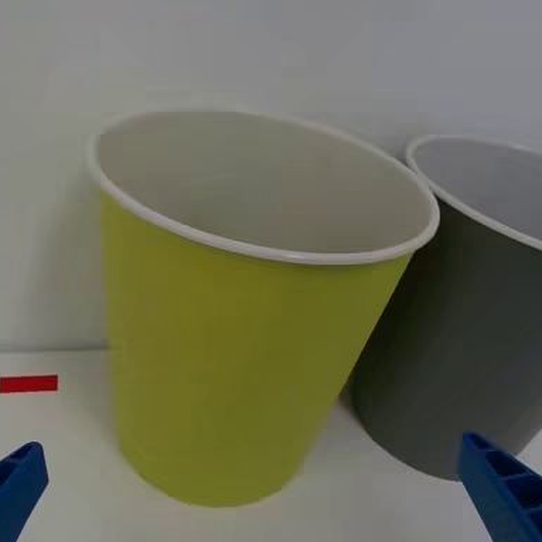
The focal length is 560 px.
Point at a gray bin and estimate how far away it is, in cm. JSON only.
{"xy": [505, 310], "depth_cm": 35.1}
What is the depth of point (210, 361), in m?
0.304
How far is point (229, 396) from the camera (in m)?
0.322
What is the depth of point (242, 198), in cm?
43.2
